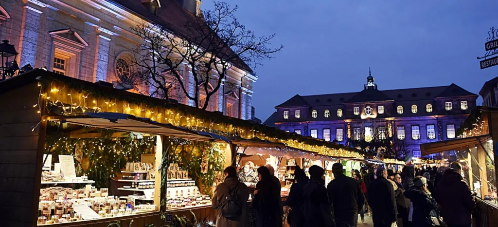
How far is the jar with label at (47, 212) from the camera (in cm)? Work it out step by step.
Edge pixels: (48, 202), (47, 219)
Actual size ~ 26.4 cm
Size in pixels = sqrt((48 - 47)**2 + (219 - 202)**2) = 17 px
Focal length ~ 390 px
Depth = focal length * actual size / size in pixels = 390 * 26.4 / 17 = 605.6 cm
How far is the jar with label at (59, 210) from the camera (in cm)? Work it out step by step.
Edge pixels: (59, 202), (59, 218)
Actual size ~ 25.7 cm
Size in pixels = 218 - 202 = 16 px
Depth = focal length * actual size / size in pixels = 390 * 25.7 / 16 = 626.4 cm
